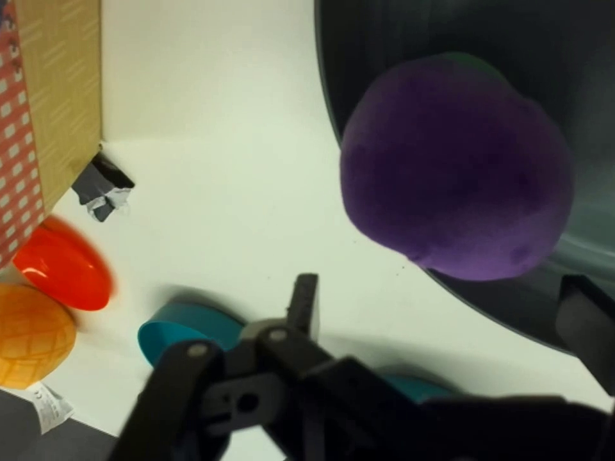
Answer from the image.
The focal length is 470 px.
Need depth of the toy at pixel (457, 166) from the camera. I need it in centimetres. Roughly 13.2 centimetres.
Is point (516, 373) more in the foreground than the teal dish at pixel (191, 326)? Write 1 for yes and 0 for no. 1
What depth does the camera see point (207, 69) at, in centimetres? Roughly 23.1 centimetres.
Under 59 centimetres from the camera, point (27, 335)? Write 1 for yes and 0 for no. 1
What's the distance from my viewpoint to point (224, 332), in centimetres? Roughly 33.8 centimetres.
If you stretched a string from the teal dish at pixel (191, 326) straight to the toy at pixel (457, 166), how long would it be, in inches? Roughly 10.1 inches.
